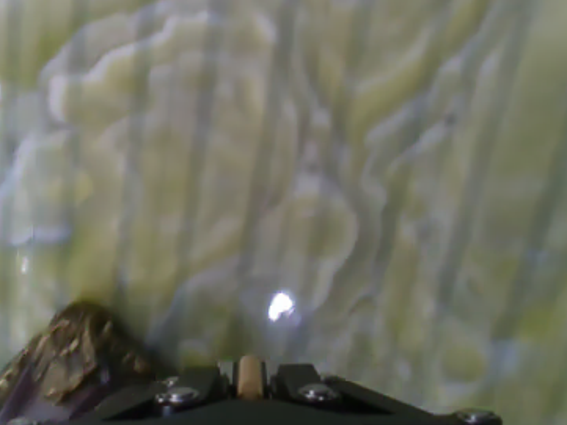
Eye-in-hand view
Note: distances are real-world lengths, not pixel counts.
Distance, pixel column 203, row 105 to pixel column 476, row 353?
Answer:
Approx. 224mm.
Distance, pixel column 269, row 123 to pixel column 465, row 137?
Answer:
Approx. 111mm.
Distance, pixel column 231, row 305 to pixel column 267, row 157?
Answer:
Approx. 104mm.
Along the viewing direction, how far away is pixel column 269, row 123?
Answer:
Approx. 410mm.
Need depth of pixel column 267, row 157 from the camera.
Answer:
Approx. 418mm.
